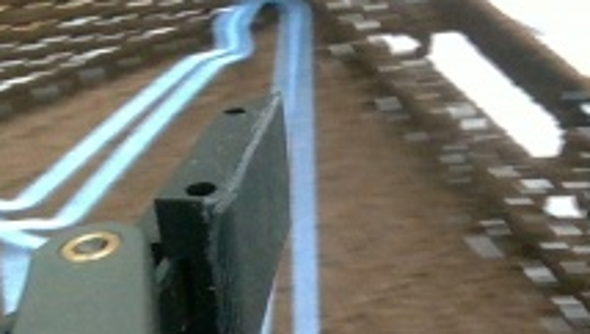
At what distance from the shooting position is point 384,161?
318mm

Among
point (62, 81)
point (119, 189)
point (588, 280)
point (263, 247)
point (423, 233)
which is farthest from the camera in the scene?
point (62, 81)

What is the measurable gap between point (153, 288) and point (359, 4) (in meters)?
0.271

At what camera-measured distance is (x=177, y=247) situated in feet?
0.275

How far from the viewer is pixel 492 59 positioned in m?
0.239

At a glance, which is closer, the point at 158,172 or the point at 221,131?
the point at 221,131

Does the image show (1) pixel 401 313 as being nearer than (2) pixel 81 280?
No

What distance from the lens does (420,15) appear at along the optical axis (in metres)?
0.274

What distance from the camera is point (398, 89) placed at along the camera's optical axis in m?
0.307

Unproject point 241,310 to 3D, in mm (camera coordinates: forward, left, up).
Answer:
(89, 7, -21)

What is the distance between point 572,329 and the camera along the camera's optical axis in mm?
248

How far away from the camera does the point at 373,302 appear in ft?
0.871

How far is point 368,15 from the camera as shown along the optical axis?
316 millimetres

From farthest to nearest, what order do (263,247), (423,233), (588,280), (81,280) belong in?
(423,233) → (588,280) → (263,247) → (81,280)

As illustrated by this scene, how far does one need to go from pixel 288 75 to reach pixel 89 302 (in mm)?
300

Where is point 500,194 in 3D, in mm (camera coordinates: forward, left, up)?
(261, -93, -12)

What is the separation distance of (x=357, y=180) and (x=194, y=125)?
95 mm

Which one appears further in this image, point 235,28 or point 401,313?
point 235,28

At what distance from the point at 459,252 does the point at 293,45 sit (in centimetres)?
17.1

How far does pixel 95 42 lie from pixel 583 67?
0.877ft

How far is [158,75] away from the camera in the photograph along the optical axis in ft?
1.196

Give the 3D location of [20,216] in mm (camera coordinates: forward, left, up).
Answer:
(306, 126, -24)

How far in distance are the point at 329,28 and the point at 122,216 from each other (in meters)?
0.158
